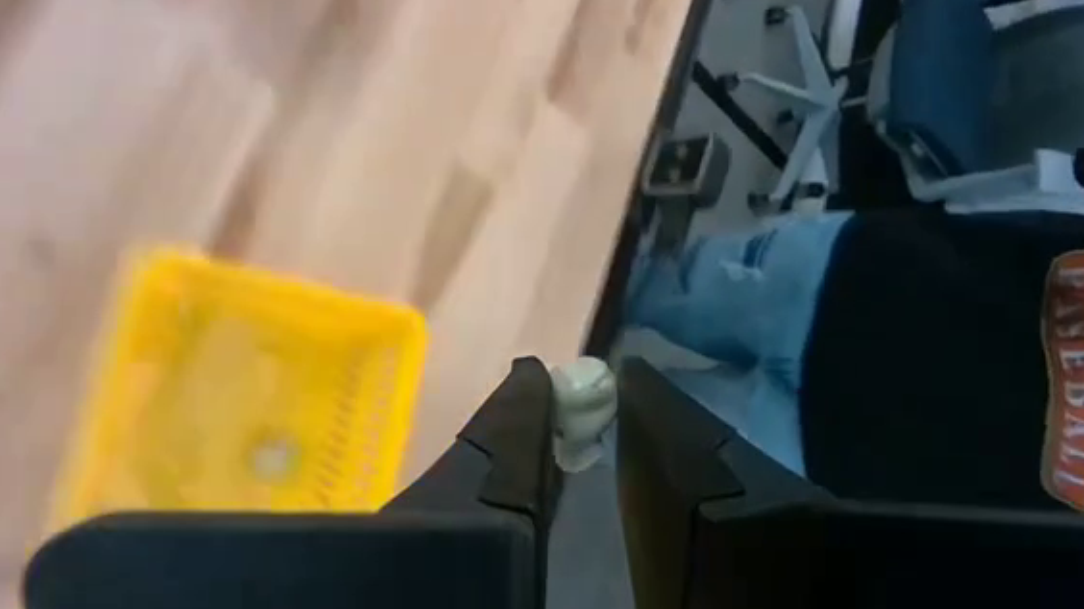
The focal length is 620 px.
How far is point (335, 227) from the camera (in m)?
0.30
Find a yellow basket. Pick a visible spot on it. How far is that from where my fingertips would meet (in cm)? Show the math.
Where the fingertips would meet: at (578, 392), depth ≈ 11.0 cm
Yellow basket: at (231, 404), depth ≈ 27.2 cm
Forward = object depth - fingertip depth = 27.2 - 11.0 = 16.2 cm
Right of the fingertips ≈ -13.7 cm
Down from the fingertips ≈ 3.4 cm
Straight-line distance = √(forward² + right² + down²) = √(16.2² + (-13.7)² + 3.4²) = 21.5 cm
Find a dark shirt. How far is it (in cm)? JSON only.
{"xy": [979, 335], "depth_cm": 50.3}
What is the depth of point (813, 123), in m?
1.73
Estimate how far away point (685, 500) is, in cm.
6.6
